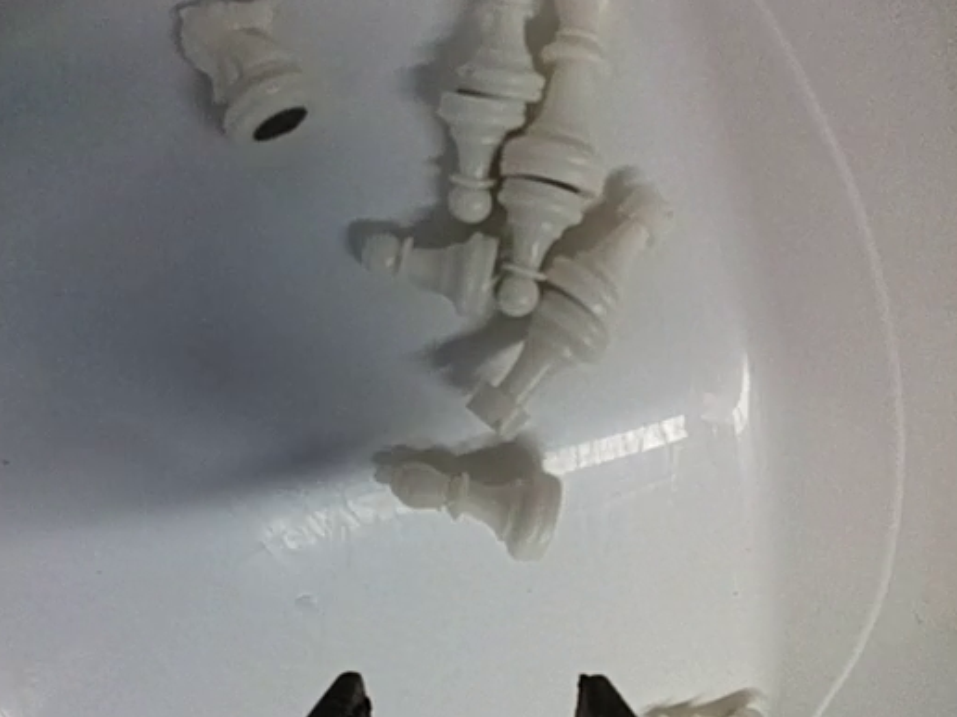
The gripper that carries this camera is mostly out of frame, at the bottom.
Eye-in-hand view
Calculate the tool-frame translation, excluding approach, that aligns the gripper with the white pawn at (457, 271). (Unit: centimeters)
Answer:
left: 0.3 cm, then up: 5.9 cm
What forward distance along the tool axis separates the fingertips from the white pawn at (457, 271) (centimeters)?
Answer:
around 4.4 cm
